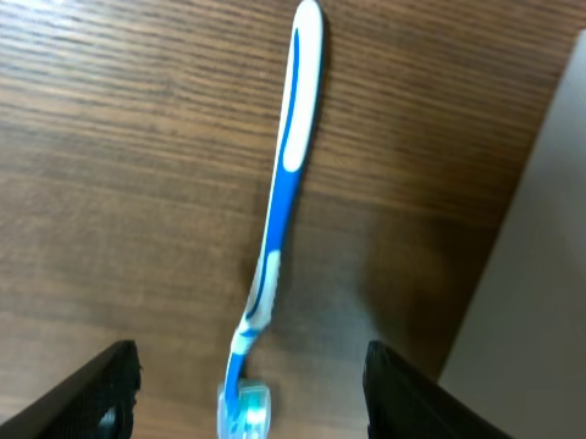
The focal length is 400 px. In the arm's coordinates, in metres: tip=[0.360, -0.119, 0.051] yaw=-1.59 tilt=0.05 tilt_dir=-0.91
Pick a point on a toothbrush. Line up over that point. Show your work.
Toothbrush: at (243, 396)
Where the gripper would land: (245, 239)
Gap right in the picture ≈ 0.000 m
Gap up in the picture ≈ -0.079 m
Picture right, in the arm's axes = (cos(yaw), sin(yaw)) = (cos(-1.59), sin(-1.59)) = (-0.019, -1.000)
Picture up, in the arm's axes = (-sin(yaw), cos(yaw)) = (1.000, -0.019)
Move = gap right · picture right + gap up · picture up = 0.000 · (-0.019, -1.000) + (-0.079) · (1.000, -0.019) = (-0.079, 0.002) m
New position = tip + move = (0.360, -0.119) + (-0.079, 0.002) = (0.281, -0.117) m
Distance to move = √((-0.079)² + 0.002²) = 0.079 m
Already lined up (within 0.02 m)? 0.079 ≥ 0.02, so no
